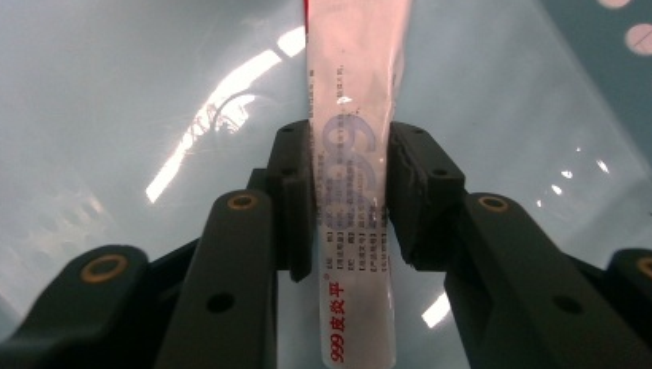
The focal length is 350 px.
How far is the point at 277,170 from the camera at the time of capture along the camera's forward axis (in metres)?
0.081

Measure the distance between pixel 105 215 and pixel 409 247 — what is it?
0.303 ft

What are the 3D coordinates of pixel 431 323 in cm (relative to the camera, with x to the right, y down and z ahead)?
(3.6, 4.7, 11.7)

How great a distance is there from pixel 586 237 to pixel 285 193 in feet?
0.340

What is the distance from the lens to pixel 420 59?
0.107 metres

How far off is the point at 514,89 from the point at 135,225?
0.127 meters

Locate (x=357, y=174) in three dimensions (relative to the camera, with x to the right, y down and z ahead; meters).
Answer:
(0.008, -0.003, 0.091)

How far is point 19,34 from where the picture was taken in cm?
10.2

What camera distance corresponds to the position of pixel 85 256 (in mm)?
63

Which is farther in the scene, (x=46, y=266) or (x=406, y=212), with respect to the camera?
(x=46, y=266)

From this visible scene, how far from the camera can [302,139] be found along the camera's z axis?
0.300ft

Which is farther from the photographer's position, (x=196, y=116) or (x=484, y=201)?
(x=196, y=116)

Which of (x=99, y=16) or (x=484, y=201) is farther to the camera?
(x=99, y=16)

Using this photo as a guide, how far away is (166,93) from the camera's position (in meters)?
0.105

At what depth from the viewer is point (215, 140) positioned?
0.107 m

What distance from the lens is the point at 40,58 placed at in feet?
0.336

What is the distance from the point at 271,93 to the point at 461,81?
0.196 feet
